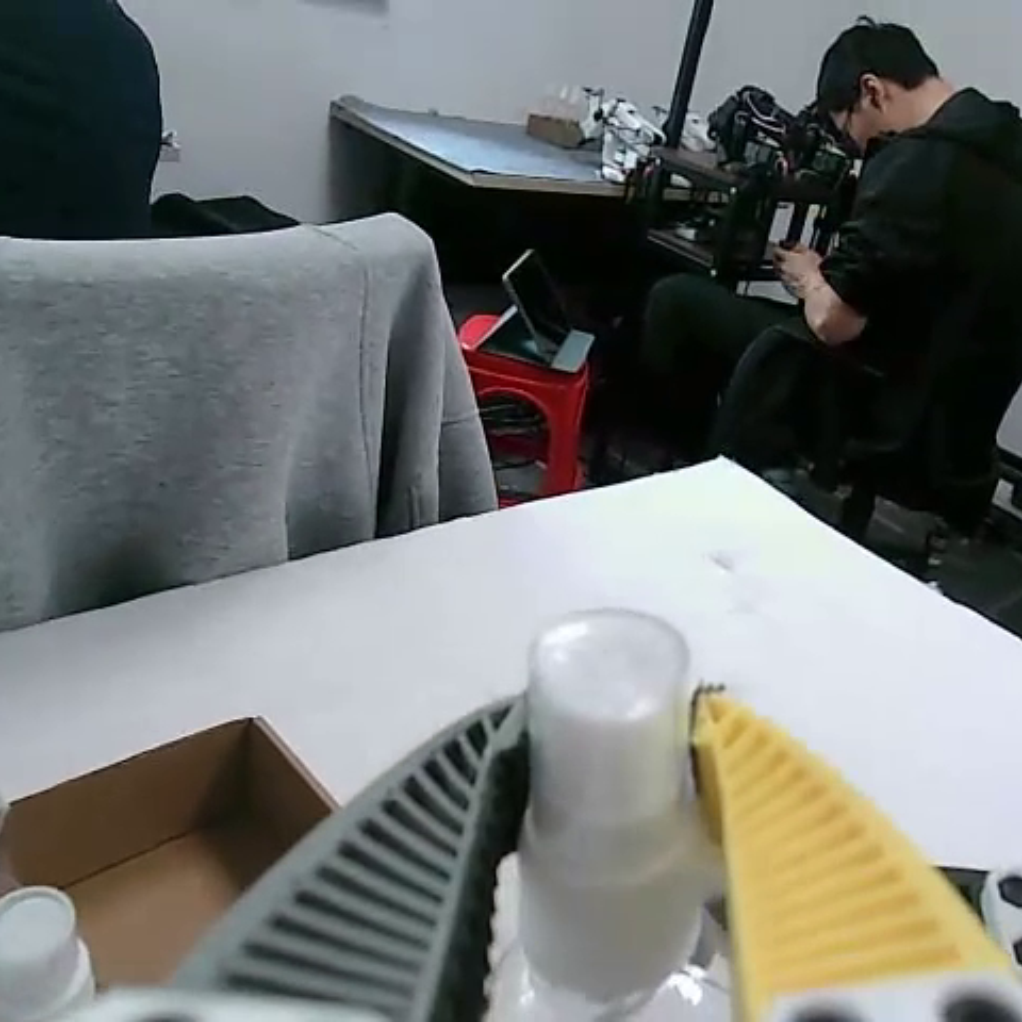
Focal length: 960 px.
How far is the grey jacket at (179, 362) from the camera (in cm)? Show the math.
Physical size ≈ 19.5 cm
Edge pixels: (152, 240), (227, 572)
Size in pixels = √((227 − 152)² + (572 − 240)²) = 340 px
Distance from the camera = focal length × physical size ÷ size in pixels = 960 × 19.5 ÷ 340 = 55.1 cm
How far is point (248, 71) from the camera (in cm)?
226.2
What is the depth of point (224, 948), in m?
0.080
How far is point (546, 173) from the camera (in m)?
2.136
